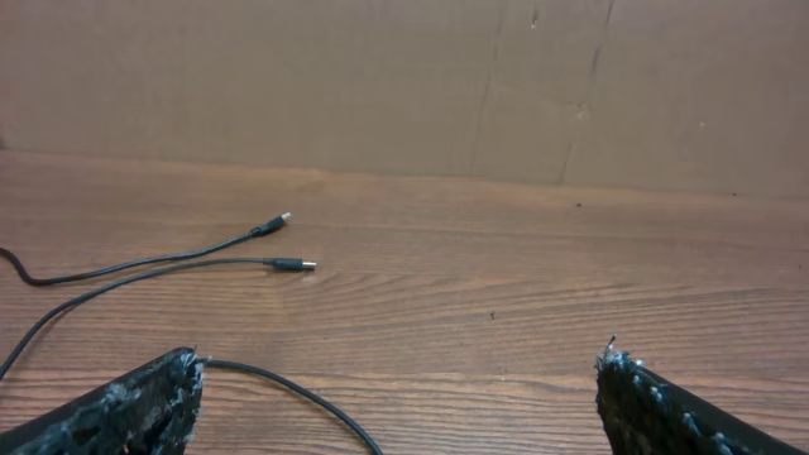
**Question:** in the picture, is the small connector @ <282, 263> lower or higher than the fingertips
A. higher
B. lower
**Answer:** A

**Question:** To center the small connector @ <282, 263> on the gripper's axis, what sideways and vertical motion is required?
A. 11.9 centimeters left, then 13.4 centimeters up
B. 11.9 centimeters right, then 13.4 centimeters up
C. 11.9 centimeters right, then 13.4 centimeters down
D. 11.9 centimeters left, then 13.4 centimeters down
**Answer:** D

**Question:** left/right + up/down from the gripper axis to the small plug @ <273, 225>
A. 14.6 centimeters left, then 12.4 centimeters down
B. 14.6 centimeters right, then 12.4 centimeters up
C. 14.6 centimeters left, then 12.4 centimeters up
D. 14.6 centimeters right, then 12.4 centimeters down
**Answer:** A

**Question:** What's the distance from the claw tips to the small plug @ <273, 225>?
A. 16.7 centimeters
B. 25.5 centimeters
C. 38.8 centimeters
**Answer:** C

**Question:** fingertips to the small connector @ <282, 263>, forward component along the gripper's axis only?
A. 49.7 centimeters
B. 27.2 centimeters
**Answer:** B

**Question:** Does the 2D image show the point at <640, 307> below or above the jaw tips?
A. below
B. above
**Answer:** B

